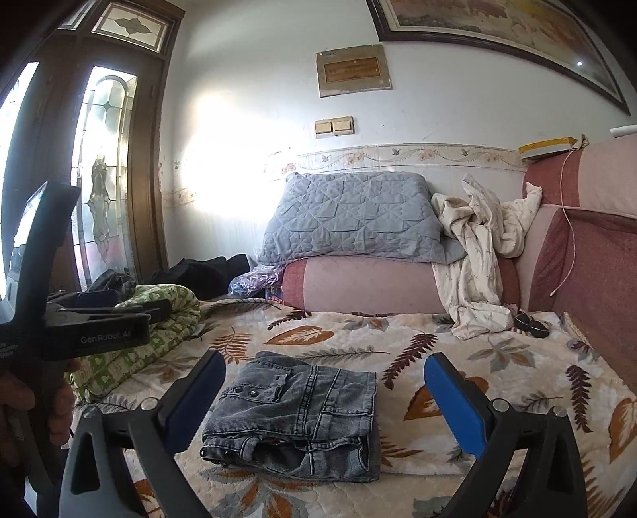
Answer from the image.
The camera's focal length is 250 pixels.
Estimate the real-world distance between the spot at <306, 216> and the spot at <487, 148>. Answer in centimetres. 82.5 centimetres
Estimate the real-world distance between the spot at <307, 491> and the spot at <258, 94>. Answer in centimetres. 144.1 centimetres
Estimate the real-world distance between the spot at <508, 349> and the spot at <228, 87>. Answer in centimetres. 164.5 centimetres
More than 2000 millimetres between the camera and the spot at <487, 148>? no
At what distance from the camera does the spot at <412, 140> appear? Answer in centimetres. 83.9 centimetres
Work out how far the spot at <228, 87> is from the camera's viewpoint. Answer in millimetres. 968 millimetres
